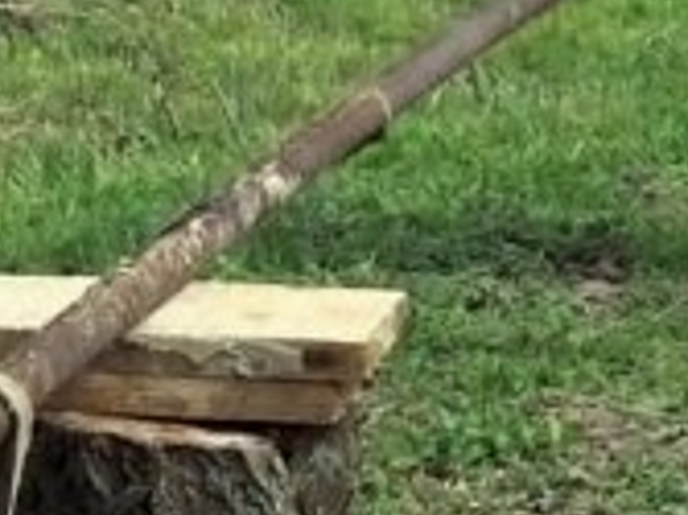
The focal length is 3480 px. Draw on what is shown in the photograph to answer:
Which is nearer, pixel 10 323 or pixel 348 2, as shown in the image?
pixel 10 323

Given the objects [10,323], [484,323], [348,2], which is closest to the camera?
[10,323]

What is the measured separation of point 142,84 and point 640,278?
8.62 feet

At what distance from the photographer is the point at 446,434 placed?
4.70 m

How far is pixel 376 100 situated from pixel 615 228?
2295 millimetres

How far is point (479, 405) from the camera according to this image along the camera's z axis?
4864 mm

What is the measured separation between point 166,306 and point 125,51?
518 centimetres

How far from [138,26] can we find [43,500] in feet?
18.3

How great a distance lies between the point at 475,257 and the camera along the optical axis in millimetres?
5884

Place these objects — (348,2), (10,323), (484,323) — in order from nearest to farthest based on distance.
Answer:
(10,323), (484,323), (348,2)

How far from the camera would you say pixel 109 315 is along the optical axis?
3276 millimetres

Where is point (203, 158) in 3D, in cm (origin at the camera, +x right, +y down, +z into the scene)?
(-29, -20, 714)

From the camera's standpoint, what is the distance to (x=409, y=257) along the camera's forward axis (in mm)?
5861

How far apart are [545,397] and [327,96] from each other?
311cm

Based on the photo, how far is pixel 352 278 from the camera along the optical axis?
5679 mm

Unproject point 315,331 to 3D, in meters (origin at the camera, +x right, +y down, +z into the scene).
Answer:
(-0.03, 0.07, 3.43)

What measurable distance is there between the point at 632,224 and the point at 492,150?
2.81ft

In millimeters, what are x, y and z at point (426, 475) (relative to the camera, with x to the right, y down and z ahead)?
(108, 287, 4588)

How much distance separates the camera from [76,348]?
3.21m

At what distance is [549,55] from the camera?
8.39 metres

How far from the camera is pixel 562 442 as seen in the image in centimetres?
466

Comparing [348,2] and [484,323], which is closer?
[484,323]
